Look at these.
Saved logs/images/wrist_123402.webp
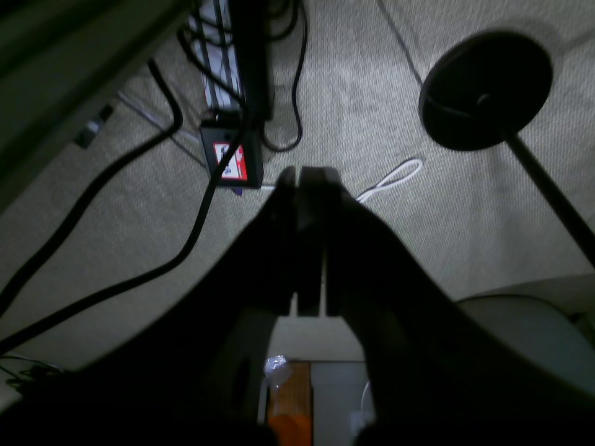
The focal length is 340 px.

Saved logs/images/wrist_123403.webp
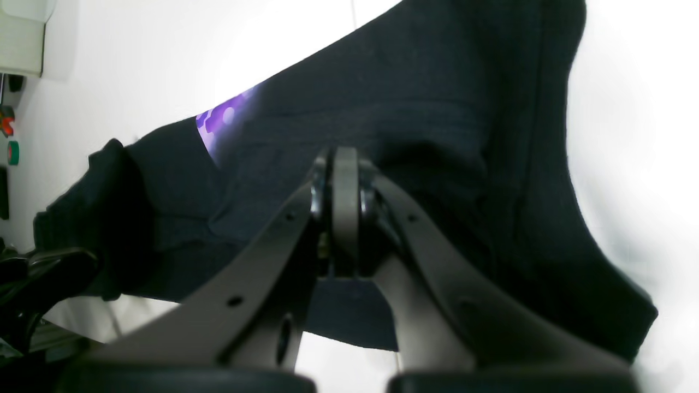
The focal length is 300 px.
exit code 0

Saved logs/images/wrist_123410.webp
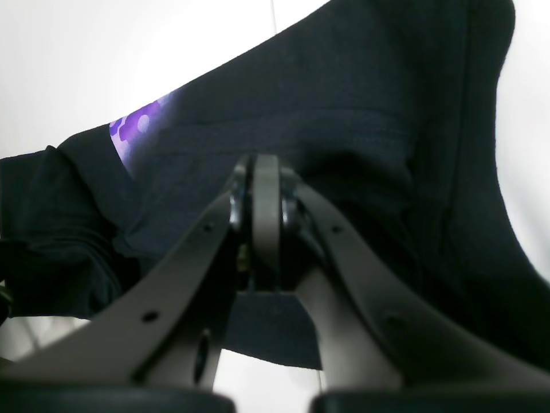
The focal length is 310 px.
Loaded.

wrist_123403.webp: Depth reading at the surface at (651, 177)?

Around 5.2 inches.

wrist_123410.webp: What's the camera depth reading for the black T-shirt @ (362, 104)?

Around 6.1 inches.

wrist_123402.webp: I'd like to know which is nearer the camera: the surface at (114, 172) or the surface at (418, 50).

The surface at (418, 50).

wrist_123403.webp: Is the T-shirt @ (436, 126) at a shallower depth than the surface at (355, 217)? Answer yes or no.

No.

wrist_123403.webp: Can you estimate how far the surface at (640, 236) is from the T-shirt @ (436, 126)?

Around 4.2 inches.

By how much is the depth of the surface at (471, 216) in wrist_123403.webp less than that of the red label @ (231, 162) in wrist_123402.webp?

19.3 inches.

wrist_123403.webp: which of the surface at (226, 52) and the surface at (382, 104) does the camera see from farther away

The surface at (226, 52).

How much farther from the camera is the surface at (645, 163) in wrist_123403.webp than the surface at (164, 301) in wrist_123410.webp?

2.8 inches.

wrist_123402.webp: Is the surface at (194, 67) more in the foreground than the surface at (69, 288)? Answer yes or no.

Yes.

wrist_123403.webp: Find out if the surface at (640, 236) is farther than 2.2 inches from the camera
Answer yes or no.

Yes.

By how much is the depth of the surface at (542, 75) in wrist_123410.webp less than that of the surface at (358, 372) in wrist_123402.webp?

57.8 inches.

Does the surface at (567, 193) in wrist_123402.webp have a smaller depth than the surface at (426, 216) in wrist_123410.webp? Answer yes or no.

No.

